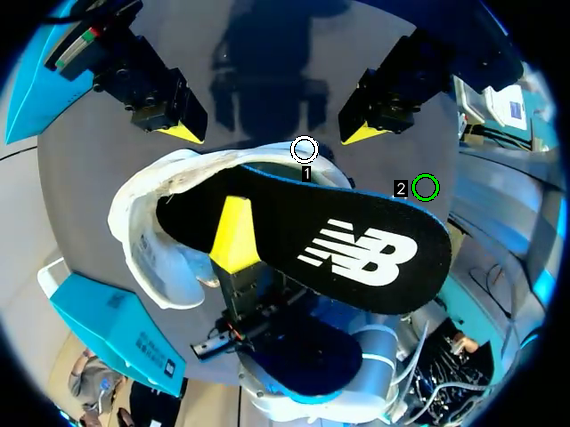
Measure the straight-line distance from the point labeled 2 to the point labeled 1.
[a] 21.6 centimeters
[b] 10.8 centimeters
[a]

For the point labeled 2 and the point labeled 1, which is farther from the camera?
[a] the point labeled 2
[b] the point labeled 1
[a]

